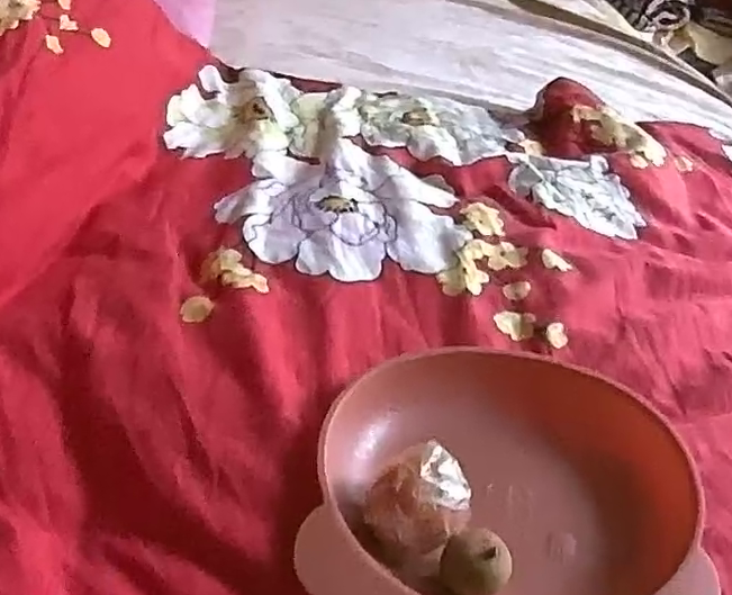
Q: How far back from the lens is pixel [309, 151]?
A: 494 mm.
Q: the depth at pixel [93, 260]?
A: 360 mm.
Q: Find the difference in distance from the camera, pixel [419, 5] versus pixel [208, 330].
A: 688 mm.
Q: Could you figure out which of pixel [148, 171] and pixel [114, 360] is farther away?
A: Pixel [148, 171].
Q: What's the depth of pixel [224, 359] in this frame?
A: 300 mm.
